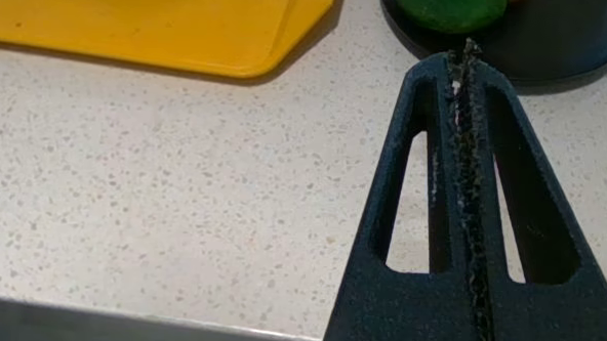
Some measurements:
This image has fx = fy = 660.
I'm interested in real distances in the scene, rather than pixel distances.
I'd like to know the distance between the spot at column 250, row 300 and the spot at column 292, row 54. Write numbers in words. eighteen centimetres
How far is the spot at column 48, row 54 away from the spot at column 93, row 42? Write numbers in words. three centimetres
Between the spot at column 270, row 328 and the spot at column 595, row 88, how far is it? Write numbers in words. twenty-eight centimetres
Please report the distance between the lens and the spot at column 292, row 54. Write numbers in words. forty-seven centimetres
